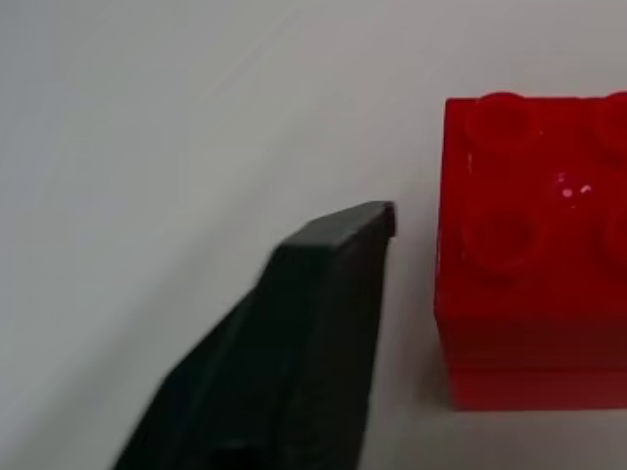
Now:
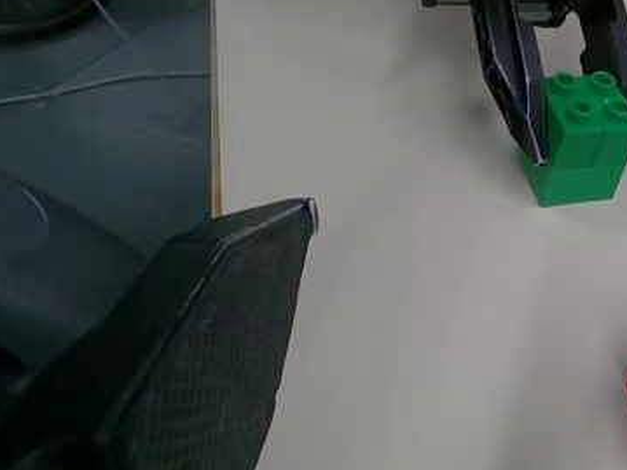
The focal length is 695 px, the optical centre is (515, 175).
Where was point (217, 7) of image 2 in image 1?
out of view
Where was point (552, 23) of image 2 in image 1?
out of view
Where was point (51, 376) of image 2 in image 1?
on the gripper
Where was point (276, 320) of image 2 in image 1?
on the gripper
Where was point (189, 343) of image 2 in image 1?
on the gripper
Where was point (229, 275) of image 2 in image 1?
on the gripper
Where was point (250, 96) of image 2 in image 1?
out of view
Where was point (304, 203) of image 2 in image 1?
on the gripper
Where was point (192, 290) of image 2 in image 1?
on the gripper
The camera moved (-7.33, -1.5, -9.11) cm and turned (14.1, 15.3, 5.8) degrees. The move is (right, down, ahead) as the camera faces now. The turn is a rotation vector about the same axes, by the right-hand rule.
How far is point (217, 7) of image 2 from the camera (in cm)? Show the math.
Same point in image 1: out of view, so can't triangulate
Depth by eye: about 31.6 cm
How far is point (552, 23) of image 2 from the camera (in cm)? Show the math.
Same point in image 1: out of view, so can't triangulate
Depth by eye: about 28.9 cm
